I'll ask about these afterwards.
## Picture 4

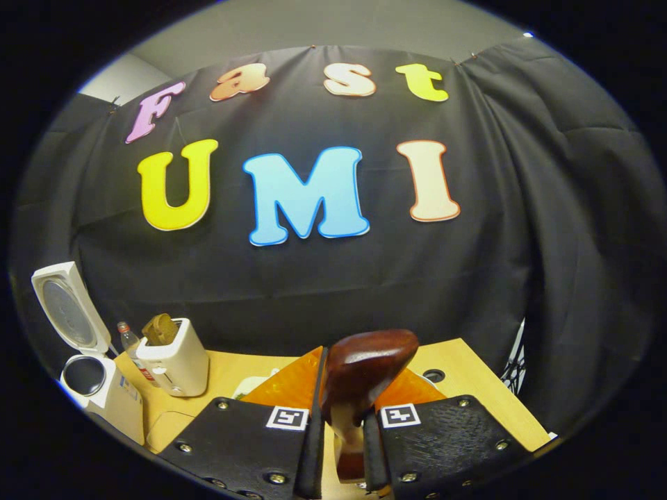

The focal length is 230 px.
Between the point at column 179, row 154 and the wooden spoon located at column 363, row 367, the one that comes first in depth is the wooden spoon located at column 363, row 367.
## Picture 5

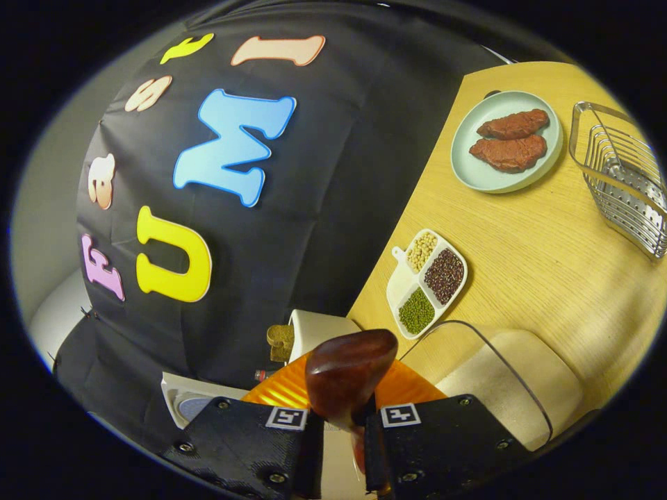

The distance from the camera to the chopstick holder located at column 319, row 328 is 39.0 cm.
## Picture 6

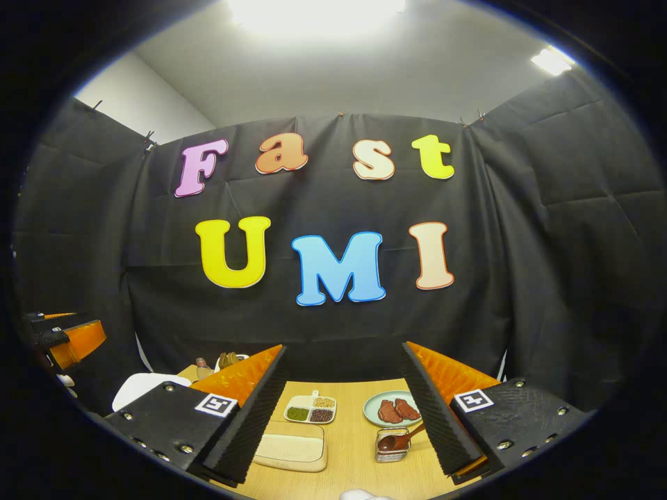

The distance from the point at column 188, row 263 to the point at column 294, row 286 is 50.2 cm.
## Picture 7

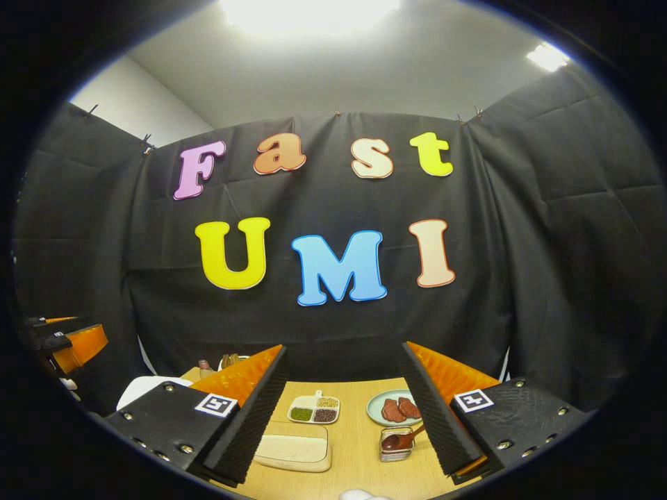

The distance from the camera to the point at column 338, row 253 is 86.3 cm.
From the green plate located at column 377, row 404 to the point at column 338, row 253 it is 64.0 cm.
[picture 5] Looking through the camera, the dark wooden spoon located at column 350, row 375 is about 6.4 cm away.
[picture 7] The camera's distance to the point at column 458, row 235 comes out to 85.9 cm.
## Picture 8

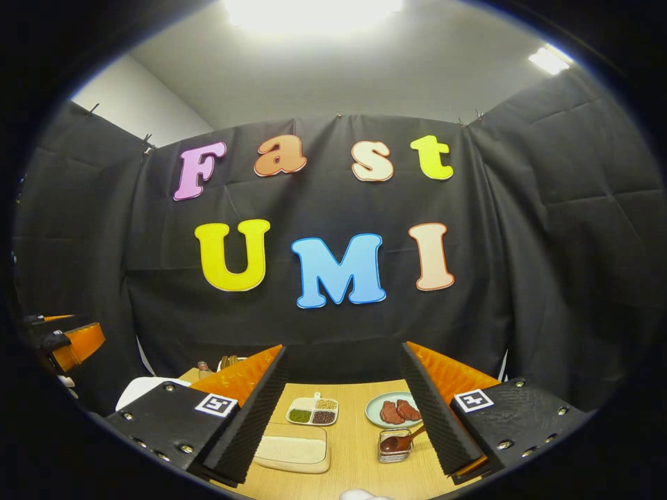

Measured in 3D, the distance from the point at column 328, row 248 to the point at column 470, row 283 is 63.6 cm.
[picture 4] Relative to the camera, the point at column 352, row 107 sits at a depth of 59.4 cm.
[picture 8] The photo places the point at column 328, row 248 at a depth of 86.8 cm.
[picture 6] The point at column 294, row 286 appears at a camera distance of 85.0 cm.
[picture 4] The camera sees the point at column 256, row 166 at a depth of 59.5 cm.
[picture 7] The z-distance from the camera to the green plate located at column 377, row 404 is 53.9 cm.
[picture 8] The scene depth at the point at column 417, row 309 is 83.4 cm.
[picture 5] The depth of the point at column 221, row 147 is 49.0 cm.
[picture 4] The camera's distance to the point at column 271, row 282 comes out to 63.4 cm.
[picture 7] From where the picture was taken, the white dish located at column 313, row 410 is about 52.7 cm away.
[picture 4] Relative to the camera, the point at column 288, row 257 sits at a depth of 63.0 cm.
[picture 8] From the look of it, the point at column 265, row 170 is 89.6 cm from the camera.
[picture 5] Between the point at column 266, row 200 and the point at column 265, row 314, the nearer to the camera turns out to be the point at column 266, row 200.
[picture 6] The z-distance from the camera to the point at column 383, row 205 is 89.2 cm.
